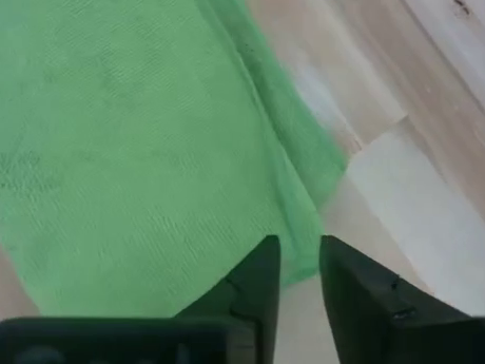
**Question:** How far off are the gripper fingertips from the green towel seen at column 140, row 150? I need it in centimeters.
**Answer:** 9.6 centimetres, roughly.

